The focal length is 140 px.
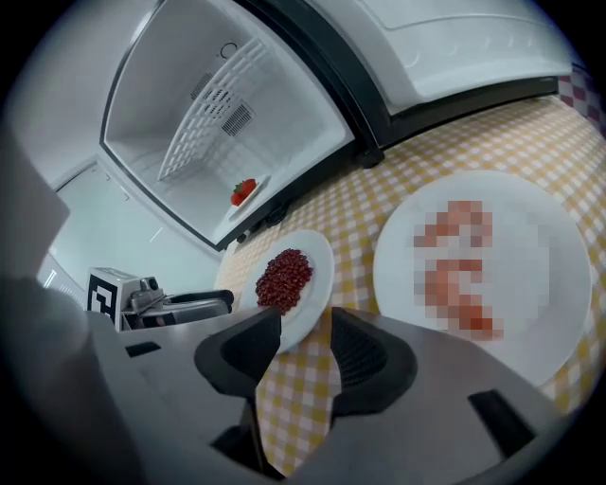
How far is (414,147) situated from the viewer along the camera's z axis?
6.05 inches

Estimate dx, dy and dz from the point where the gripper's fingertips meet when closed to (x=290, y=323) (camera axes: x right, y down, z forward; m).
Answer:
(-0.007, 0.030, 0.020)

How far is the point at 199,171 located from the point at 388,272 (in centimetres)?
51.8

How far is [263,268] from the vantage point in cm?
20.5

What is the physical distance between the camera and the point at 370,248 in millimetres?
121

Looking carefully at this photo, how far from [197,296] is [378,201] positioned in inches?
11.24

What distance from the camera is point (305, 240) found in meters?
0.19

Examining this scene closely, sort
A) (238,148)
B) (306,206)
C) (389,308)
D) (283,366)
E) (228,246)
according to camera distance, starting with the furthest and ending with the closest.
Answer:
1. (228,246)
2. (238,148)
3. (306,206)
4. (283,366)
5. (389,308)

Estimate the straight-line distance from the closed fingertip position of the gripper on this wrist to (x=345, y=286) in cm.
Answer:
4.4

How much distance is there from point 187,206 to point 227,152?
20.4 centimetres

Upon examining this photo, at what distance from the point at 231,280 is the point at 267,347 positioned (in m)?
0.24

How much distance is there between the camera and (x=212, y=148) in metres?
0.35

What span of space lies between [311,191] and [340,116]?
0.15 meters

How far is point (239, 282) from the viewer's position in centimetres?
25.4

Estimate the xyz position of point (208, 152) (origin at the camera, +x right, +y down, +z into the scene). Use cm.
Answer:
(-29.9, -26.9, 36.0)

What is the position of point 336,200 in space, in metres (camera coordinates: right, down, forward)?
(0.048, -0.055, 0.204)

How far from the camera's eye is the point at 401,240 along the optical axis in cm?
10.2

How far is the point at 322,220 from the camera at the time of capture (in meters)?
0.20

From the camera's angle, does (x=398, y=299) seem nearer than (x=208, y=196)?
Yes

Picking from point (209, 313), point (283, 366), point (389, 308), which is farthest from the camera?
point (209, 313)

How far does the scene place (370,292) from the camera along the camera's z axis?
0.10 m

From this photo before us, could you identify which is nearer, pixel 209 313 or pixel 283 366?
pixel 283 366

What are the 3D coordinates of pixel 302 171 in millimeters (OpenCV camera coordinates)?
(-3, -107, 220)

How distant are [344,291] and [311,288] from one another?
0.04 meters

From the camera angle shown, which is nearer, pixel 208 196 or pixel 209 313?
pixel 209 313

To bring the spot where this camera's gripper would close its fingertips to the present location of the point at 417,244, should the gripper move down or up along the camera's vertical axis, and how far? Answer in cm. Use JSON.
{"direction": "up", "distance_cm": 4.8}

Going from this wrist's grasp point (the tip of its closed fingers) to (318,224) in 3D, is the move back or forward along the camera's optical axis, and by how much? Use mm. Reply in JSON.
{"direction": "forward", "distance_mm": 90}
